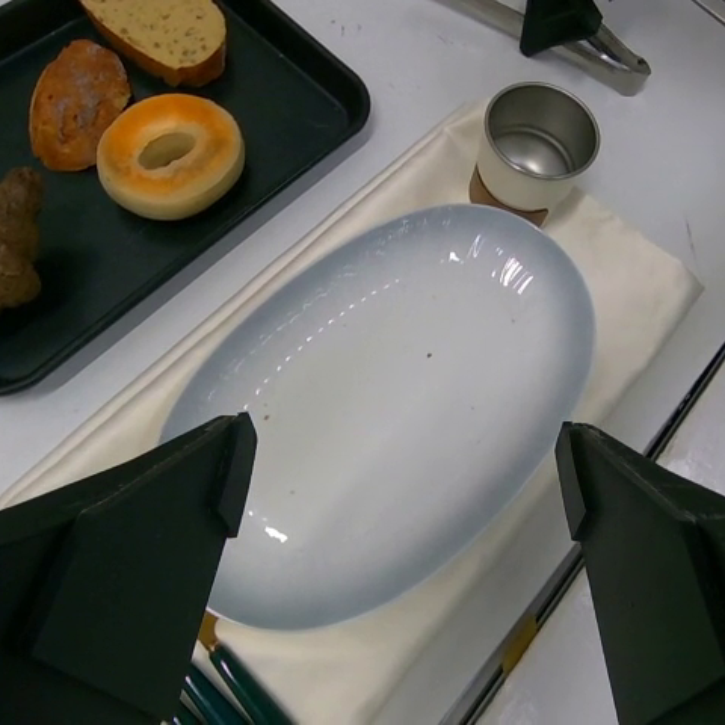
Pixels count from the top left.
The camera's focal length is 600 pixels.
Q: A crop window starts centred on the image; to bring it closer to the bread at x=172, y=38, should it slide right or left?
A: Left
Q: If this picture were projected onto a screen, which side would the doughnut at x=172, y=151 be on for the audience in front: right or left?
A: Left
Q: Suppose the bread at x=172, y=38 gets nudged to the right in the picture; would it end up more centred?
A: Yes
